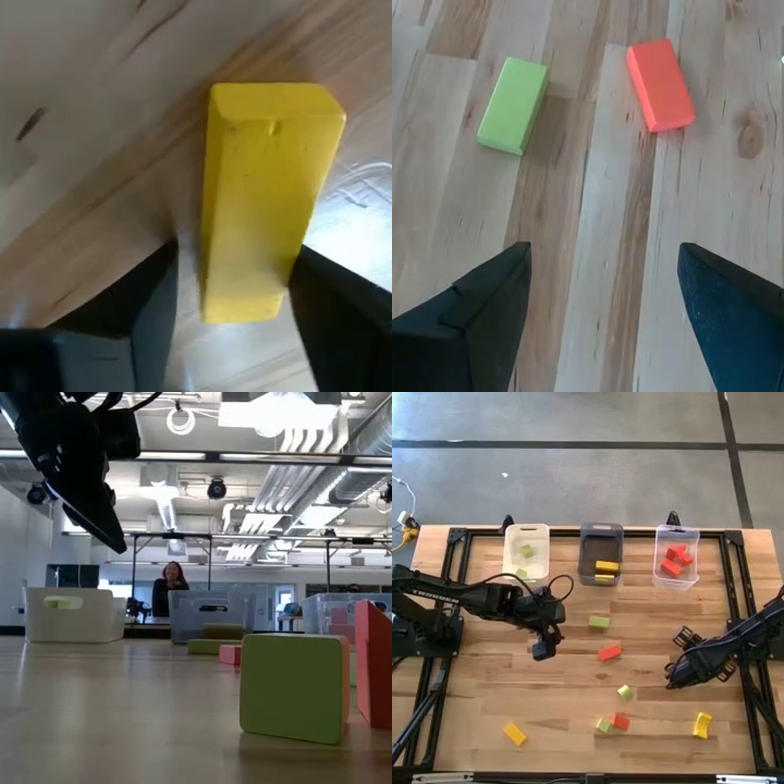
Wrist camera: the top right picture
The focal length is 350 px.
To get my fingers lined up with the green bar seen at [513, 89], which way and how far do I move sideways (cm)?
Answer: Left 5.3 cm.
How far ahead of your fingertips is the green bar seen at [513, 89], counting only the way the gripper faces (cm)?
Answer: 14.1 cm.
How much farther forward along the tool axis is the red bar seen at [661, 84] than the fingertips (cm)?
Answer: 14.9 cm.
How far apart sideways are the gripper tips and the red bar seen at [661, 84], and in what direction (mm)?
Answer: Right 44 mm.
